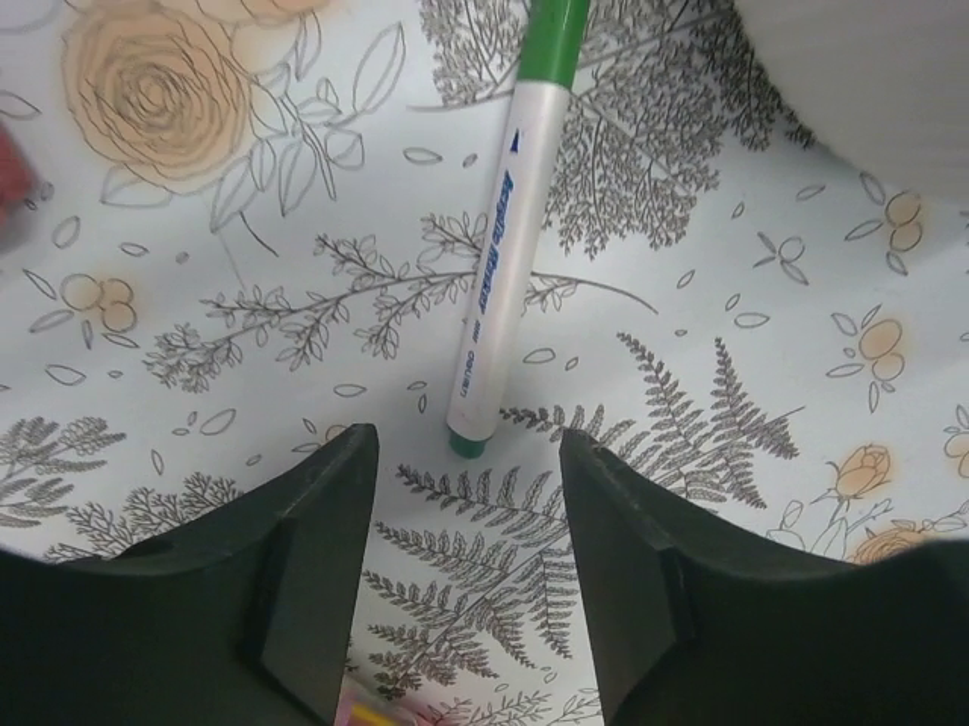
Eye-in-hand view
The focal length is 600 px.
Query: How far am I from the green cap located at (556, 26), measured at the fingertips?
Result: 9.7cm.
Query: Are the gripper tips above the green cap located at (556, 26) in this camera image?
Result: No.
